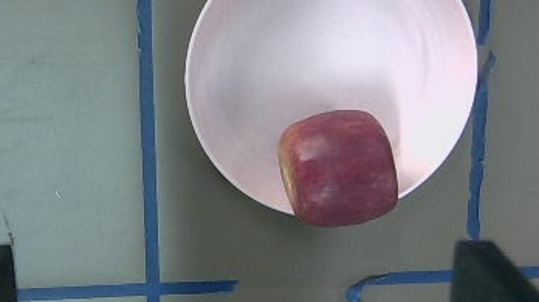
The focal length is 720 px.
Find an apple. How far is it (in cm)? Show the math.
Pixel: (333, 154)
Edge pixels: (325, 112), (350, 224)
Apparent size = √((350 − 325)² + (224 − 112)²) = 115 px
Real size ≈ 7.4 cm
Depth = focal length × real size / apparent size = 720 × 7.4 / 115 = 46.3 cm
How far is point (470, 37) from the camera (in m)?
0.48
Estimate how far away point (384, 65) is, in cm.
49.9
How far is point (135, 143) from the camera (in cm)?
50.7
